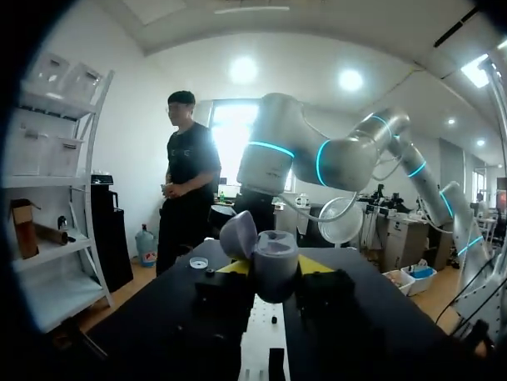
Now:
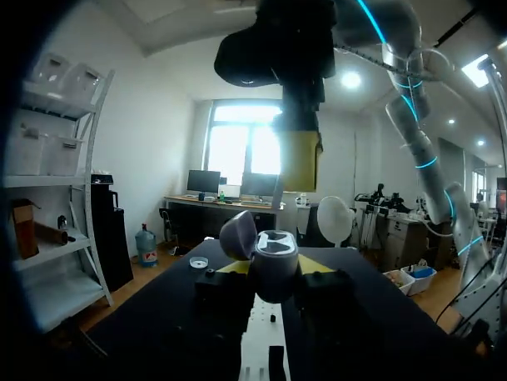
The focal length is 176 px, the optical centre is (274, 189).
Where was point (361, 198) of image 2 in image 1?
[361, 199]
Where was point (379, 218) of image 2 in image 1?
[379, 219]
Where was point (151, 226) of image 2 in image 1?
[152, 226]
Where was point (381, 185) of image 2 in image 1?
[381, 185]
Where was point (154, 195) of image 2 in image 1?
[154, 196]
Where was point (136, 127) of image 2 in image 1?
[136, 127]
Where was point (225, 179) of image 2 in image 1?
[224, 179]
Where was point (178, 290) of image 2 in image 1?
[178, 291]
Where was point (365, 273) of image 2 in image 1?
[365, 273]
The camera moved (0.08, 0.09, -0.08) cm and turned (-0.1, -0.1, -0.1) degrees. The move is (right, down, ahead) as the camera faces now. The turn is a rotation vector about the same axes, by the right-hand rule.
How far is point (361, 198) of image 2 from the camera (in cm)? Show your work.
In image 1: (361, 199)
Lens distortion: too large to triangulate
Depth: about 212.0 cm
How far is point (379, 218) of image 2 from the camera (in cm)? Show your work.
In image 1: (379, 219)
Lens distortion: too large to triangulate
Depth: about 192.8 cm
